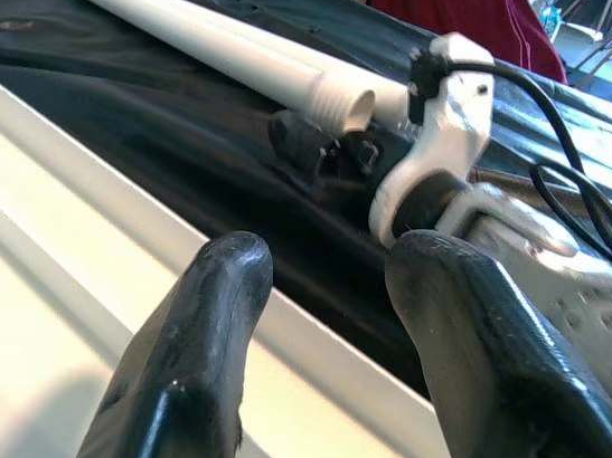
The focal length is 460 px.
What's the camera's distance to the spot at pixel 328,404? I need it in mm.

approx. 179 millimetres

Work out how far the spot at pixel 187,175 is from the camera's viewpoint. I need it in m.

approx. 0.269 metres

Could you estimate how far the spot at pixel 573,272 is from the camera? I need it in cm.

approx. 19.5 centimetres

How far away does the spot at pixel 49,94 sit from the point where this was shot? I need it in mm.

approx. 315 millimetres

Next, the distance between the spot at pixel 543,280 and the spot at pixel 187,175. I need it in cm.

approx. 19.5 centimetres

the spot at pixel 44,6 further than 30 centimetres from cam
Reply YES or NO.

YES

